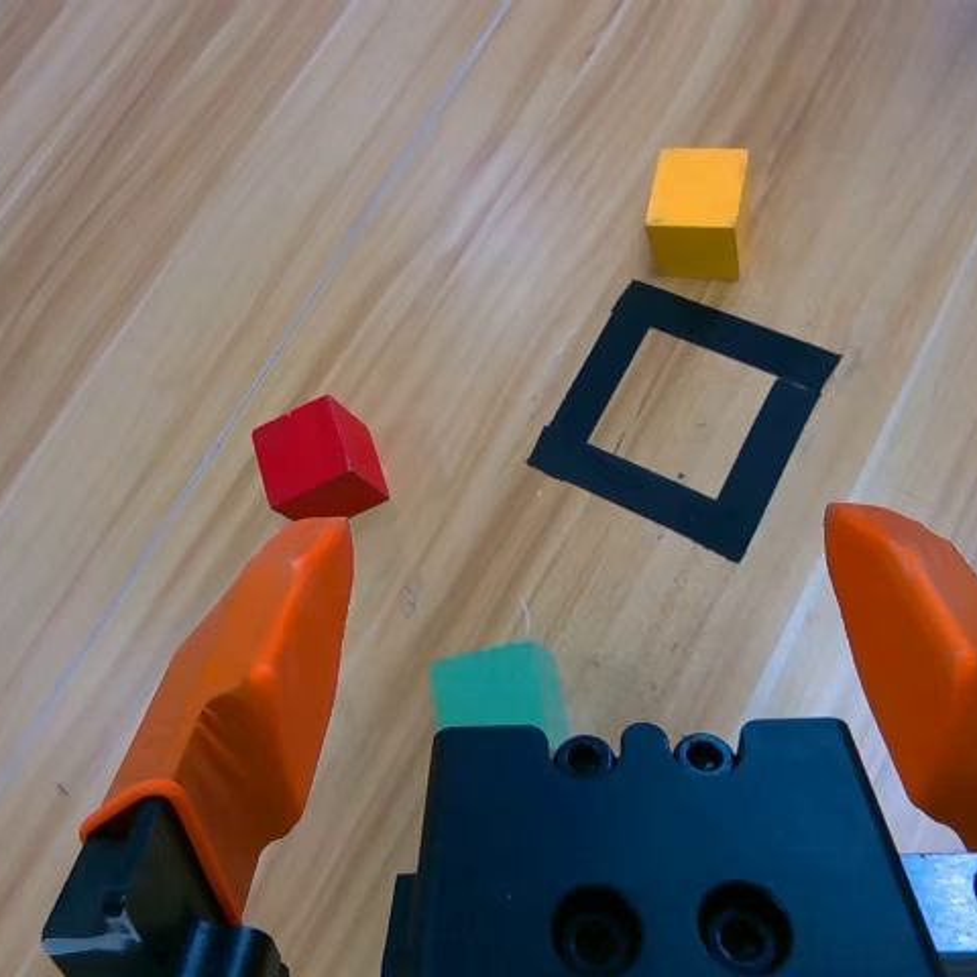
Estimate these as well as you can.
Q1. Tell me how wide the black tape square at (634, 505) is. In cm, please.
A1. About 10.0 centimetres.

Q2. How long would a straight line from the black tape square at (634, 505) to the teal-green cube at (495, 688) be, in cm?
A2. About 10.1 centimetres.

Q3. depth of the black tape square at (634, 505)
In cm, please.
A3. About 34.2 centimetres.

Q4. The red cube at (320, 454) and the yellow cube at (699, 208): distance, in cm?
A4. About 19.0 centimetres.

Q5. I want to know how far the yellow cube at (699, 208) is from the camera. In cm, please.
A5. About 33.5 centimetres.

